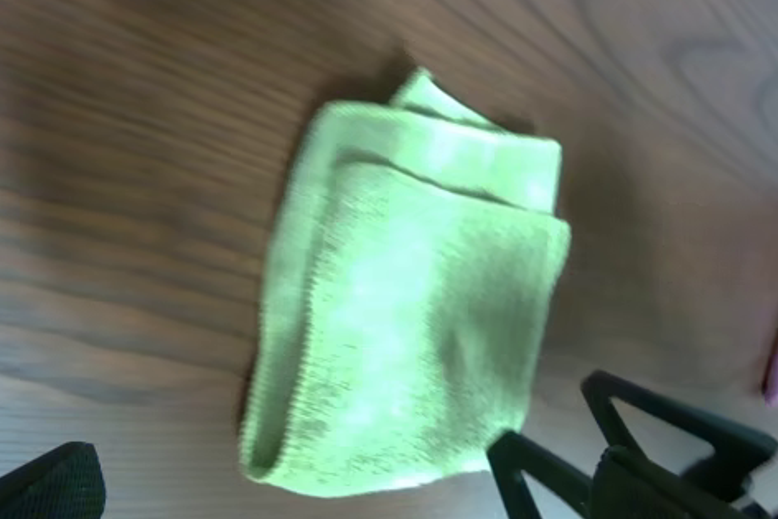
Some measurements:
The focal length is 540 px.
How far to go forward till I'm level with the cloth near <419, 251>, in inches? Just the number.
6.3
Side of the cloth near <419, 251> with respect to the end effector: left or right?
right
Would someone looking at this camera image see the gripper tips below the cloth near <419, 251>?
yes
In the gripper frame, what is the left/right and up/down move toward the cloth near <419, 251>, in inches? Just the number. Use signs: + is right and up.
[1.4, -1.0]
